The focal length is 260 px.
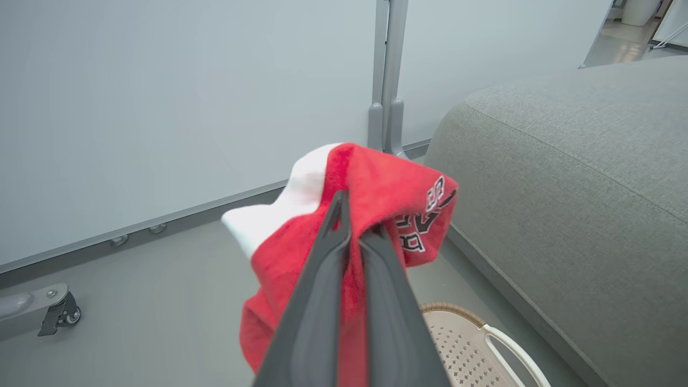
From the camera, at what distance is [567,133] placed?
0.360 meters

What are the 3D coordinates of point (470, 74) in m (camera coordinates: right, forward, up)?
(0.385, 0.795, 0.400)

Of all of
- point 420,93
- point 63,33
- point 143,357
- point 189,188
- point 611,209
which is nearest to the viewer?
point 611,209

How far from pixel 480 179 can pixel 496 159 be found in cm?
4.3

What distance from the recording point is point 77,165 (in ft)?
1.597

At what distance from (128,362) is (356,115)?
726mm

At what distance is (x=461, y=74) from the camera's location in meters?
0.783

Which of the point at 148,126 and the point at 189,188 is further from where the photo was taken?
the point at 189,188

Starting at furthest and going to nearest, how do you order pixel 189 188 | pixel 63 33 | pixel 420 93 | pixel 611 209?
1. pixel 420 93
2. pixel 189 188
3. pixel 63 33
4. pixel 611 209

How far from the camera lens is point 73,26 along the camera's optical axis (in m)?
0.377

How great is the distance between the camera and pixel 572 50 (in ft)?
3.119

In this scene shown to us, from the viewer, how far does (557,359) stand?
46.8 centimetres

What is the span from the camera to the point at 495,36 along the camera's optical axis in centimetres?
75.2

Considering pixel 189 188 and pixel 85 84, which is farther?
pixel 189 188

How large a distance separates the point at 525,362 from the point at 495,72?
0.864 metres

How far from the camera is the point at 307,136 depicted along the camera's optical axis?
678 mm

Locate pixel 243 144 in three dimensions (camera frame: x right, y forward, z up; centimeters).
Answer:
(-23.8, 61.6, 14.2)

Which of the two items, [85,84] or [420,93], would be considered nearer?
[85,84]

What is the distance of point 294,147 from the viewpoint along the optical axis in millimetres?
681

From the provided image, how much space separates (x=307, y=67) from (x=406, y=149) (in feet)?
1.396

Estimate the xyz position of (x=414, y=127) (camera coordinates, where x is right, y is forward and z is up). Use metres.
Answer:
(0.219, 0.826, 0.243)

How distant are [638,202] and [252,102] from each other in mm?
648

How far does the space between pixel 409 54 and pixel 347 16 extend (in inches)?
7.85
